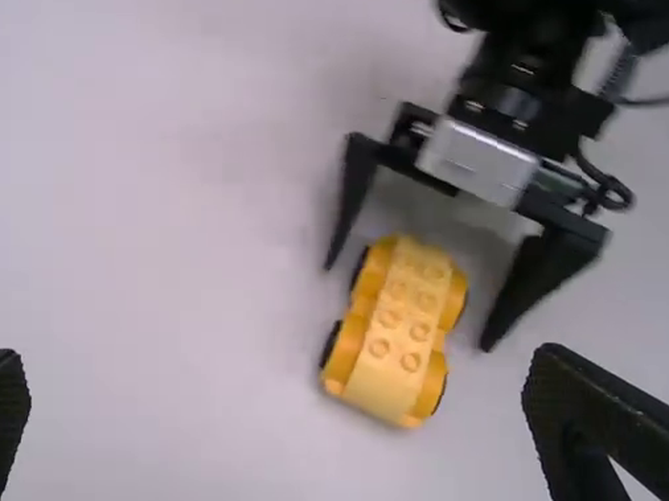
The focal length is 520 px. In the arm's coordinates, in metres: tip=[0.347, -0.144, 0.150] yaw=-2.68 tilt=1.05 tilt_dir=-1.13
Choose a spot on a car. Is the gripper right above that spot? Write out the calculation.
Car: at (393, 323)
Going straight down, the gripper lands at: (266, 472)
Error right in the image ≈ 0.061 m
Error up in the image ≈ 0.062 m
Image right, in the arm's axes = (cos(yaw), sin(yaw)) = (cos(-2.68), sin(-2.68)) = (-0.895, -0.445)
Image up, in the arm's axes = (-sin(yaw), cos(yaw)) = (0.445, -0.895)
Move = error right × image right + error up × image up = 0.061 × (-0.895, -0.445) + 0.062 × (0.445, -0.895) = (-0.027, -0.083) m
Goal = tip + move = (0.347, -0.144) + (-0.027, -0.083) = (0.320, -0.227) m
Length of the move = √((-0.027)² + (-0.083)²) = 0.087 m
Lined up (within 0.02 m)? 0.087 ≥ 0.02, so no
